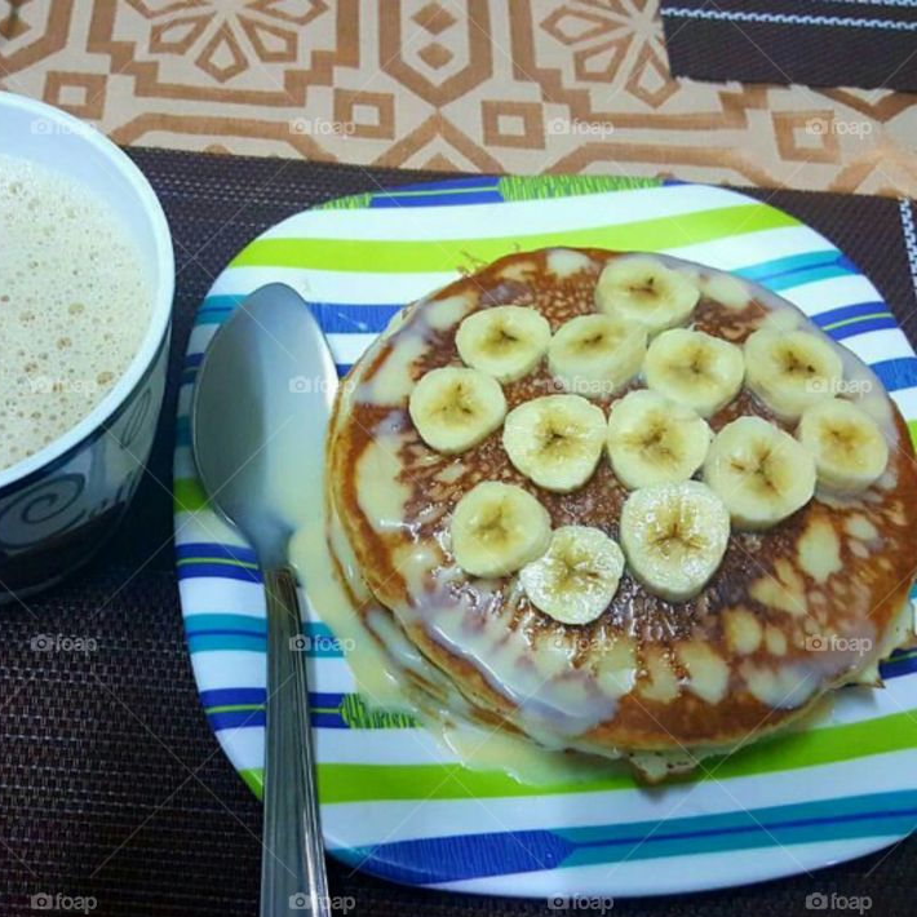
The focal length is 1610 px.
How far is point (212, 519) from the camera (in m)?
0.399
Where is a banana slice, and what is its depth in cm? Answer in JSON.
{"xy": [674, 537], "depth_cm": 37.4}
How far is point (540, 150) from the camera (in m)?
0.530
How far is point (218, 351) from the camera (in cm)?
41.7
